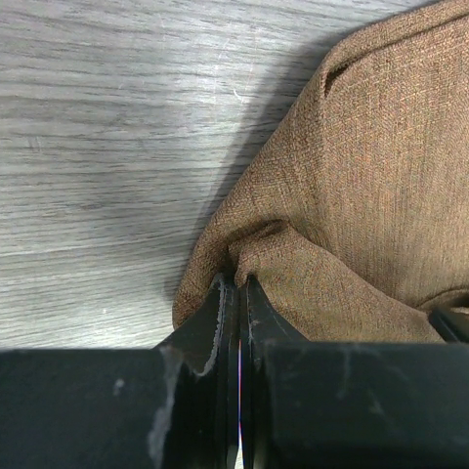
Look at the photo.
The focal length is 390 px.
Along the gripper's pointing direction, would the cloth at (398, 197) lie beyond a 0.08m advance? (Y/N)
N
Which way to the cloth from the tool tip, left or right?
For alignment with the cloth, the direction of travel is right.
